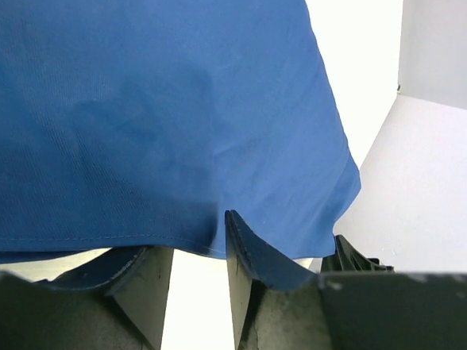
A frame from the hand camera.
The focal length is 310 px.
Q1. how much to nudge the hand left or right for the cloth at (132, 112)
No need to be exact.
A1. 3 centimeters left to line up with the cloth at (132, 112).

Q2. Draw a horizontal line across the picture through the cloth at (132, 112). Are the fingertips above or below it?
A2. In the picture, the fingertips are below the cloth at (132, 112).

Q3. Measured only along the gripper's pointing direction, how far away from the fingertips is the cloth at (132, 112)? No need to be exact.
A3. Roughly 3 centimeters ahead of the tips.

